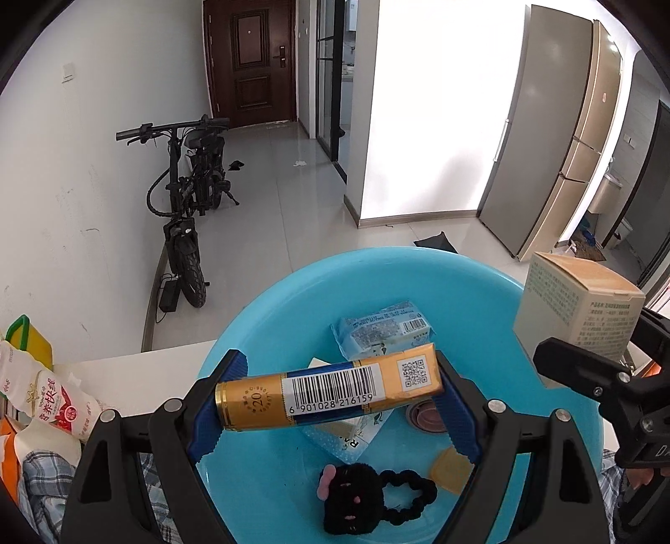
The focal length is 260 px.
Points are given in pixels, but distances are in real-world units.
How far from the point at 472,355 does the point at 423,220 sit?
1.599 m

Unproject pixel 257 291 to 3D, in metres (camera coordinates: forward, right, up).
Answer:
(1.257, -0.388, -0.046)

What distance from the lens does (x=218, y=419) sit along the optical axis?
77 millimetres

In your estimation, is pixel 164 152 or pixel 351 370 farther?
pixel 164 152

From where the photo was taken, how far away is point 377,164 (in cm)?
128.1

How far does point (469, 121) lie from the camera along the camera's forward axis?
1.131 m

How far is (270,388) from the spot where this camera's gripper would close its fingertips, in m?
0.054

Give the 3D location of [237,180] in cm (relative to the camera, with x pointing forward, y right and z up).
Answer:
(202.2, -85.4, 90.3)

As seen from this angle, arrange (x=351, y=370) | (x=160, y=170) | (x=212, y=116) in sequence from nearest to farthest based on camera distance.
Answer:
(x=351, y=370), (x=160, y=170), (x=212, y=116)

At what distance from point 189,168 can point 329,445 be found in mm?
2380

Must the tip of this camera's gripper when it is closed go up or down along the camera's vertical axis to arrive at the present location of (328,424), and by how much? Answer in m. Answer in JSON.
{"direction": "down", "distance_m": 0.075}

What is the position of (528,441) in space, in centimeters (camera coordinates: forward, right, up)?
(5.2, 6.1, -5.0)

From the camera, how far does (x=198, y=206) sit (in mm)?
1328

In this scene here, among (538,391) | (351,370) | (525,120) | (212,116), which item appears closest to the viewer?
(351,370)

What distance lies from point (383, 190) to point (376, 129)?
0.401 m

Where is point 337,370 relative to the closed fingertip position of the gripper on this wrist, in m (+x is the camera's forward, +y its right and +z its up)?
(-0.044, 0.001, 0.004)

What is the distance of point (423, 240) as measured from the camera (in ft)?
4.814

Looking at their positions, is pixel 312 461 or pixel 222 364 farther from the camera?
pixel 312 461

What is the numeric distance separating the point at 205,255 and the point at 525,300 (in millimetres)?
1582

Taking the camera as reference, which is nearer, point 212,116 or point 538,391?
point 538,391

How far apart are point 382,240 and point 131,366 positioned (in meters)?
1.440

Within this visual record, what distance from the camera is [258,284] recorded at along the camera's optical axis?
4.226ft

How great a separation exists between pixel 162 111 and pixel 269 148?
1401mm

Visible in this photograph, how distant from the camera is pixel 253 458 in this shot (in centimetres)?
13.9

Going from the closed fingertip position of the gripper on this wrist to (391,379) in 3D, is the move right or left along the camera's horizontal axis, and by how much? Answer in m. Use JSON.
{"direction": "right", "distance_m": 0.021}

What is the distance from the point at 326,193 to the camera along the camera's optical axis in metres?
1.874

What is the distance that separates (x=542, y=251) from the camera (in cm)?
142.9
